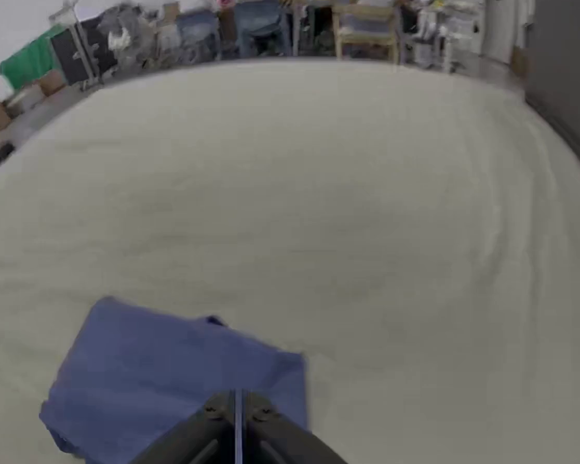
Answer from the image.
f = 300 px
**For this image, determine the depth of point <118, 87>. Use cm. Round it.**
122 centimeters

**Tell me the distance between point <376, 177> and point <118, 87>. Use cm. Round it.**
139 centimeters

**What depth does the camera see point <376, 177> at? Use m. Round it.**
0.46 meters

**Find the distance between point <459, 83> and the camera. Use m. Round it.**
0.91 meters

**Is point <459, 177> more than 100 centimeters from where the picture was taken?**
no

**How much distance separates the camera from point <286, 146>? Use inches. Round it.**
21 inches

